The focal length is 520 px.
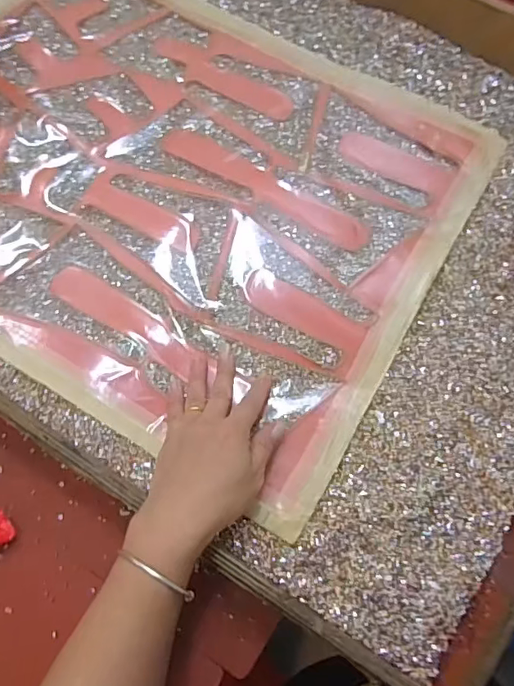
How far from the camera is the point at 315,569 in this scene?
1.340ft

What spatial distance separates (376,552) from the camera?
417 mm

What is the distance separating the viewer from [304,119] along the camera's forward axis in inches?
22.28

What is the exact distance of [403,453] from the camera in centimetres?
44.2

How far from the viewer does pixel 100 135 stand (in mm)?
529

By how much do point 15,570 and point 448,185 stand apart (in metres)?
0.534

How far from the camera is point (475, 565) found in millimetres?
417

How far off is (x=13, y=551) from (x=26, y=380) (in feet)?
0.459

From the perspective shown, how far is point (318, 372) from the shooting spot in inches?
18.30

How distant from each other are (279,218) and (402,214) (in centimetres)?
12.2

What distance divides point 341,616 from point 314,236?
329 millimetres

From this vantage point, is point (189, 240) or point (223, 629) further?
point (189, 240)

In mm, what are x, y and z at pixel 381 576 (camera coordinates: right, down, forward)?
(94, 181, 411)

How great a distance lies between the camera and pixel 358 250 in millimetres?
512

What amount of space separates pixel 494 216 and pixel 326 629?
0.411 metres

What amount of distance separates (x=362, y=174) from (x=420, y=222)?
0.076 m

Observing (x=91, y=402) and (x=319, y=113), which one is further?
(x=319, y=113)

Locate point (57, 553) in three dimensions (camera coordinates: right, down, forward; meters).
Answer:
(-0.162, 0.171, 0.401)

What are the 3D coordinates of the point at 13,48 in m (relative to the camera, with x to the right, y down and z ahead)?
(-0.275, -0.332, 0.557)

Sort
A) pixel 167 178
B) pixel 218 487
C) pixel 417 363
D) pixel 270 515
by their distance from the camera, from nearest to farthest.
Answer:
pixel 218 487 < pixel 270 515 < pixel 417 363 < pixel 167 178

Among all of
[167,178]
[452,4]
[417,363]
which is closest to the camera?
[417,363]

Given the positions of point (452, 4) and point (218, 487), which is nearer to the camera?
point (218, 487)

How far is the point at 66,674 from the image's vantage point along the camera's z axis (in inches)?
12.48
